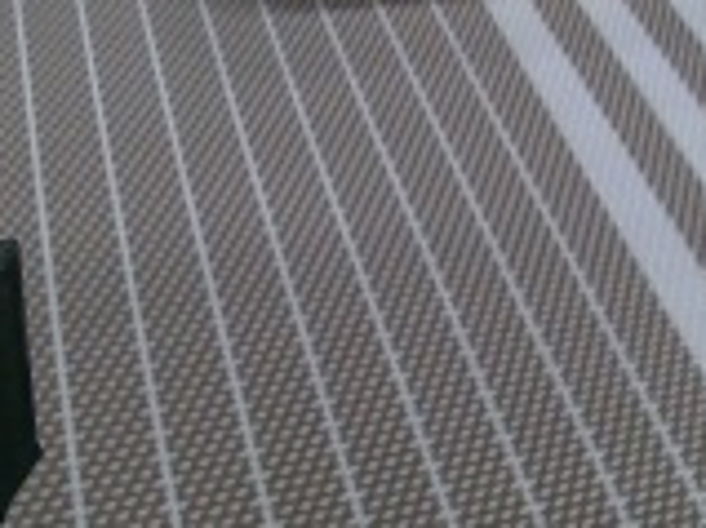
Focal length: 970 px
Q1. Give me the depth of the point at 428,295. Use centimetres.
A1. roughly 16.5 centimetres

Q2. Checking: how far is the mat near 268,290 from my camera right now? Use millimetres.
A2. roughly 162 millimetres

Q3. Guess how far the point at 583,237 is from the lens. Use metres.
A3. roughly 0.178 metres

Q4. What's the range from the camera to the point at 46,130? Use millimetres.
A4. roughly 177 millimetres

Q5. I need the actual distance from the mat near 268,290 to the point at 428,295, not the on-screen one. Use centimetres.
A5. roughly 2.7 centimetres

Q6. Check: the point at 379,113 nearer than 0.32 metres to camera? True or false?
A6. true

